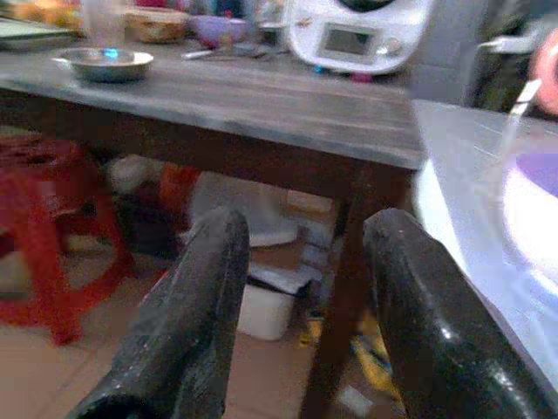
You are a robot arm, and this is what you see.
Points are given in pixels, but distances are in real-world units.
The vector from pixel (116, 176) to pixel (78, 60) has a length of five hundred eighty-nine millimetres.
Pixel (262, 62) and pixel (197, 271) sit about seven hundred sixty-nine millimetres from each other.
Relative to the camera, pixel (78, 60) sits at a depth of five hundred eleven millimetres.
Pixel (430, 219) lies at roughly three hundred twenty-two millimetres from the camera.
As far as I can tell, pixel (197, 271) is sixty-eight millimetres from the camera.
